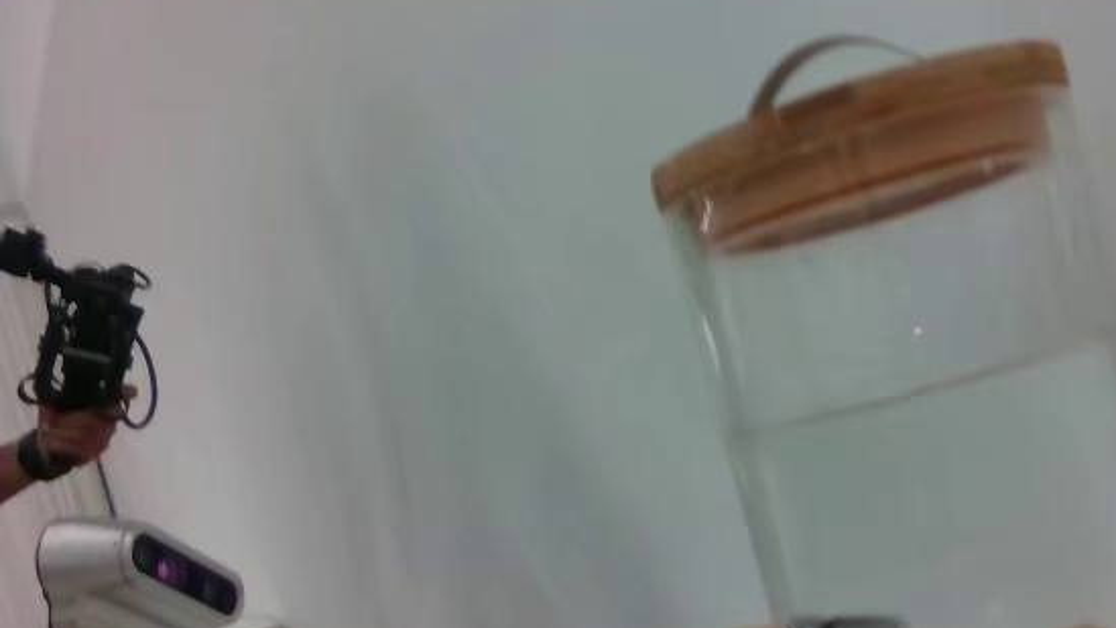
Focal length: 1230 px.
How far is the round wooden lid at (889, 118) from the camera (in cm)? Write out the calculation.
Real span ≈ 14.2 cm
Edges: (654, 182), (1066, 71)
Span in pixels = √((1066 − 654)² + (182 − 71)²) = 427 px
Depth = focal length × real span / span in pixels = 1230 × 14.2 / 427 = 40.9 cm
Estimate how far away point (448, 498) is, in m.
1.16
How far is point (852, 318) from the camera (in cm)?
40.4
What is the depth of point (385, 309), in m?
1.17
